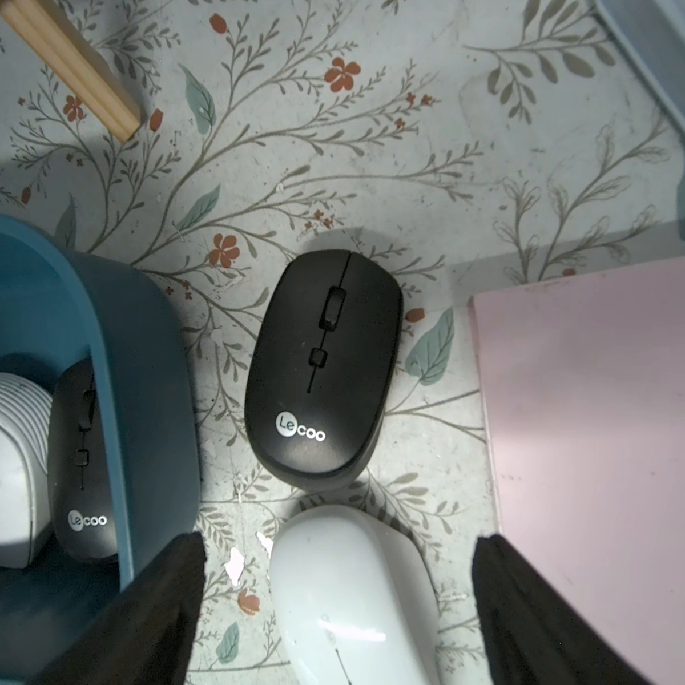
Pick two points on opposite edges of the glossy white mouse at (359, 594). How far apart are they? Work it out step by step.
True span ~ 7.3 cm
Opposite edges: (271, 597), (435, 593)
Span in the image = sqrt((435 - 271)**2 + (597 - 593)**2) = 164 px
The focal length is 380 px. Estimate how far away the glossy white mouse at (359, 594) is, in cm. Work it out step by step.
Depth = focal length * true span / span in the image = 380 * 7.3 / 164 = 16.9 cm
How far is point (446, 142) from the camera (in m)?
0.16
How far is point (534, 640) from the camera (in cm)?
6.2
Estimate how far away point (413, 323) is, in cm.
17.1
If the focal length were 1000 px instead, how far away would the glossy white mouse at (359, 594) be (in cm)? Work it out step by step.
Depth = focal length * true span / span in the image = 1000 * 7.3 / 164 = 44.5 cm
